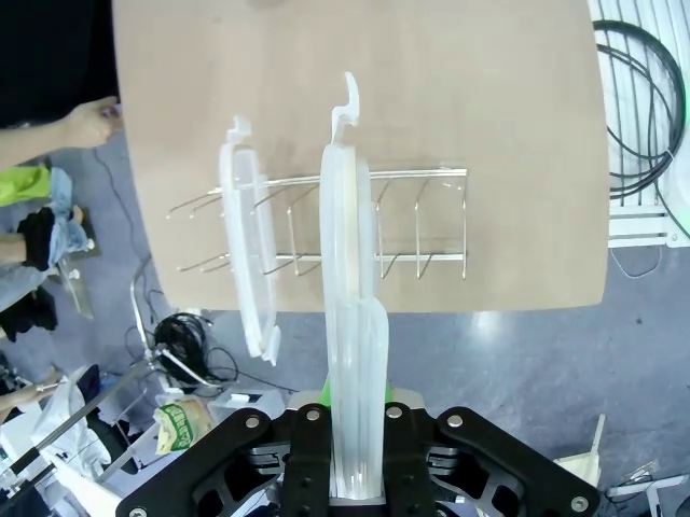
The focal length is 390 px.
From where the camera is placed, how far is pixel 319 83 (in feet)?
1.260

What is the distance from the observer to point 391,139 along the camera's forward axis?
0.383 m

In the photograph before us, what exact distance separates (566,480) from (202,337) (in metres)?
1.960

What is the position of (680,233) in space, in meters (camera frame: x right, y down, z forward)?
(0.481, -0.039, 0.407)

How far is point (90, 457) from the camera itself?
1.846 meters

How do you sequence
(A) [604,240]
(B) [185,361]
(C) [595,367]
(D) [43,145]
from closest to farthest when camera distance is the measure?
1. (A) [604,240]
2. (D) [43,145]
3. (C) [595,367]
4. (B) [185,361]

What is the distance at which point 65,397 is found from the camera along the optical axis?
1.873m

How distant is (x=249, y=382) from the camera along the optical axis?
1850 mm

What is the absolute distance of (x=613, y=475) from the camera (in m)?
1.324

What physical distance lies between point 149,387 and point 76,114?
6.733 feet

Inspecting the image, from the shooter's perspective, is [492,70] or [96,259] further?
[96,259]

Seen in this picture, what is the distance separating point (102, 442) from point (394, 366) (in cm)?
190.2

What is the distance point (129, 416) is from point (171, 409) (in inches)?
44.38

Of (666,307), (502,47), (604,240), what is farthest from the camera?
(666,307)

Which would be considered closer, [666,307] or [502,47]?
[502,47]

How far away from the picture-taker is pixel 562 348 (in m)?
1.236

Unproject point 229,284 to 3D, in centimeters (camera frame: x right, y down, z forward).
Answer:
(-15.7, 3.3, 51.4)

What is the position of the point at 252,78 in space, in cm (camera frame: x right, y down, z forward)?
(-10.4, -20.7, 40.3)

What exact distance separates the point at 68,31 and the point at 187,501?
2.420ft

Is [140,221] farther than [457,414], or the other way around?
[140,221]

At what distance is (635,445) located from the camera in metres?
1.240

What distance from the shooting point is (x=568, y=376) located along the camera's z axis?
1255mm

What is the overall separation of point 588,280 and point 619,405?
1.319m
